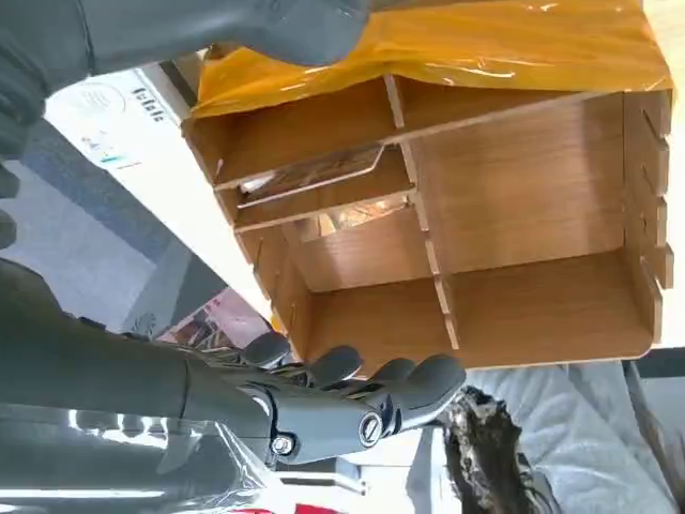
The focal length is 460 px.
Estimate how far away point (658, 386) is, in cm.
249.8
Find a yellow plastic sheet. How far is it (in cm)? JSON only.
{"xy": [469, 43], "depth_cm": 17.9}
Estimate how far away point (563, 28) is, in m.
0.18
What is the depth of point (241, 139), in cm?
24.5
